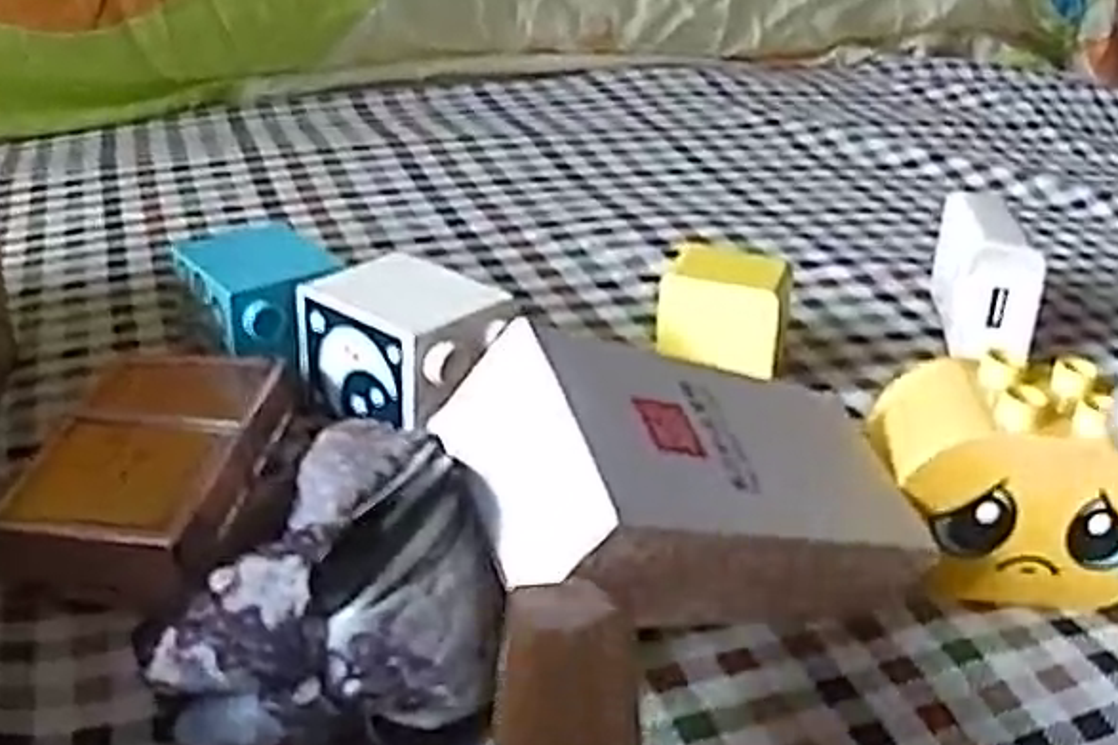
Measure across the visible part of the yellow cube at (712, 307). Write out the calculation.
Real span ≈ 3.1 cm
Endpoints: (657, 298), (784, 319)
Span in pixels = sqrt((784 - 657)^2 + (319 - 298)^2) = 129 px
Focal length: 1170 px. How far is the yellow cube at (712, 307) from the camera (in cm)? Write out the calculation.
Distance from the camera = focal length * real span / span in pixels = 1170 * 3.1 / 129 = 28.1 cm
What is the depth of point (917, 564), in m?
0.200
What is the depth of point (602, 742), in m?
0.120
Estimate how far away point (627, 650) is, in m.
0.135
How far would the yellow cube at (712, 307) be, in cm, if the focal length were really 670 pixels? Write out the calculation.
Distance from the camera = focal length * real span / span in pixels = 670 * 3.1 / 129 = 16.1 cm
